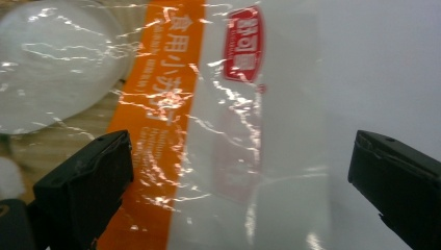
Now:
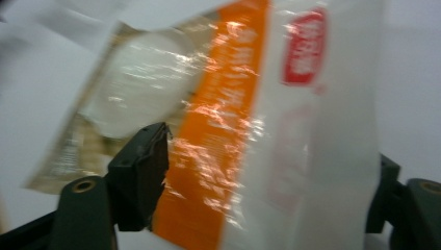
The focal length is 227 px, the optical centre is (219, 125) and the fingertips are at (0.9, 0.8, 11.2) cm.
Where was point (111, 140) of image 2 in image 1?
[10, 137]
